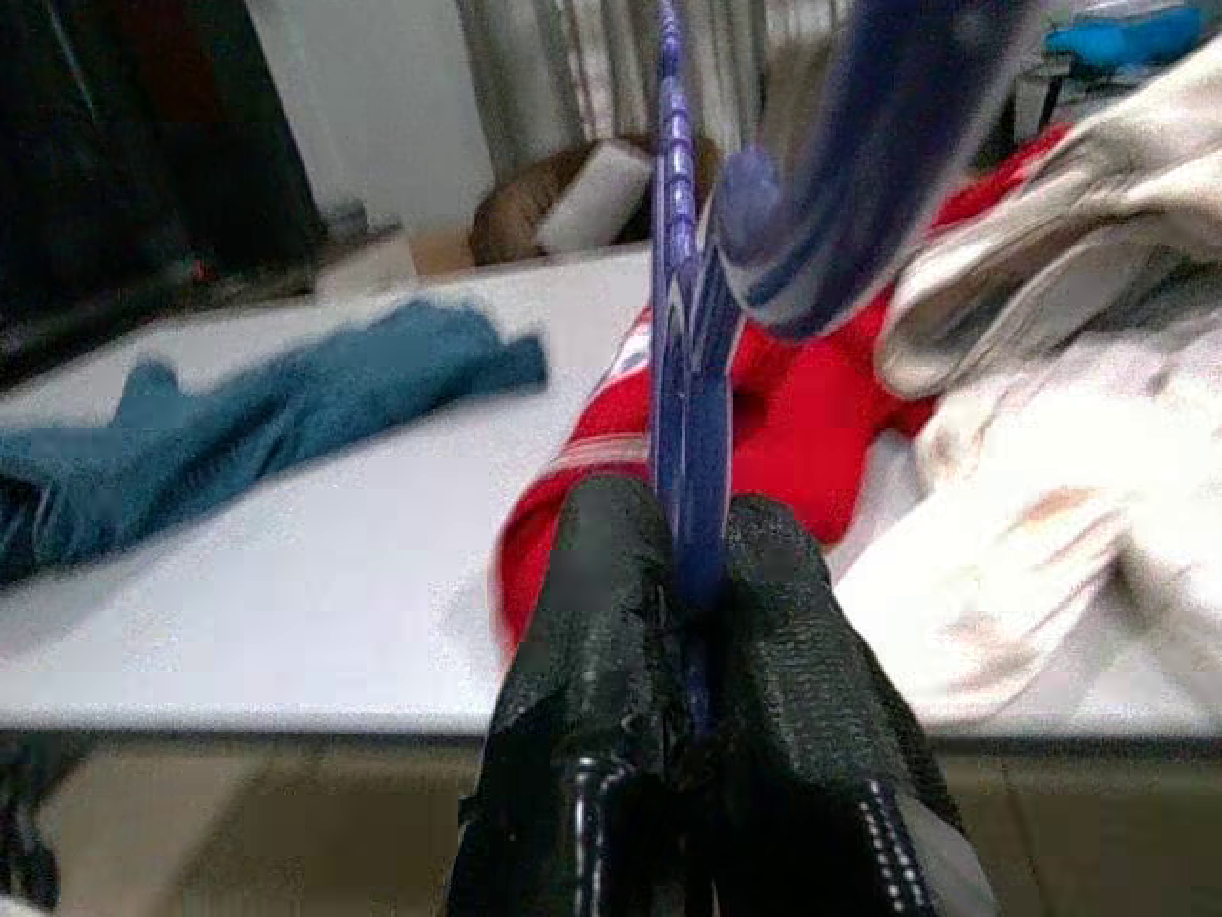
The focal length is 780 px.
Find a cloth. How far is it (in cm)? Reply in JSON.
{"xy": [1121, 205], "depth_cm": 29.9}
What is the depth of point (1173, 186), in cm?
28.4
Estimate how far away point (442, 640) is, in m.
0.297
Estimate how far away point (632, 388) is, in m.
0.371
